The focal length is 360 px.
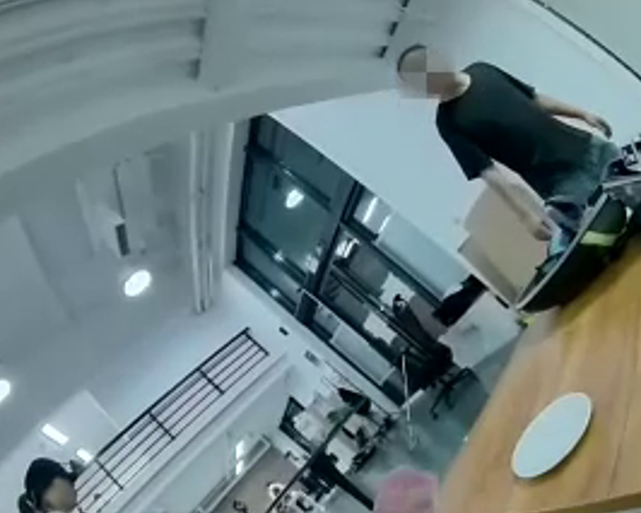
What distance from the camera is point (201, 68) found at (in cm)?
213.8

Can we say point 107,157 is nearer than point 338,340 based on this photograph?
Yes

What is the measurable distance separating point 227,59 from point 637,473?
2.590m

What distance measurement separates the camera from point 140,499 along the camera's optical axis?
4.865m

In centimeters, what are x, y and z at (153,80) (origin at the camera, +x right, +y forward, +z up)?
(-93.7, 203.2, 99.4)

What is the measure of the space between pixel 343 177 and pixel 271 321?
3.311 meters

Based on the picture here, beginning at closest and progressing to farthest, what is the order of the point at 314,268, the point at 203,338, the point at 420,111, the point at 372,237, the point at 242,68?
the point at 242,68 → the point at 420,111 → the point at 372,237 → the point at 314,268 → the point at 203,338

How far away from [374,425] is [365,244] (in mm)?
2763

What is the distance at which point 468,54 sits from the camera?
298.4 centimetres

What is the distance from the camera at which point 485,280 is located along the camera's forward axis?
11.717ft

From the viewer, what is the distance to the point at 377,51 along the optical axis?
336.2cm

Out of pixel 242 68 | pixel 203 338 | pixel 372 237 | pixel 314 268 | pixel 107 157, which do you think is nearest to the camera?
pixel 107 157

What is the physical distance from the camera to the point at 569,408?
41.3cm

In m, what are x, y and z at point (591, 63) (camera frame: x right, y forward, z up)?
(1.976, 2.356, 1.666)

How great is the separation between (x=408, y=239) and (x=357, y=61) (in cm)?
226.1

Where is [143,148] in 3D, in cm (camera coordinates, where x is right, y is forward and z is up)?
(-93.2, 196.1, 59.2)

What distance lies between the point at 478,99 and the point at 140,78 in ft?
5.590

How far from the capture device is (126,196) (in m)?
5.392

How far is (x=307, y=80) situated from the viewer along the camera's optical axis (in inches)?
101.97

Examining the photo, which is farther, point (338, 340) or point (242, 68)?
point (338, 340)

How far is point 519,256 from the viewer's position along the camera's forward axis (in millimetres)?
3165

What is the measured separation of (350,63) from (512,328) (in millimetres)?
2870

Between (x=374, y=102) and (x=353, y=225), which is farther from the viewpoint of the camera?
(x=353, y=225)
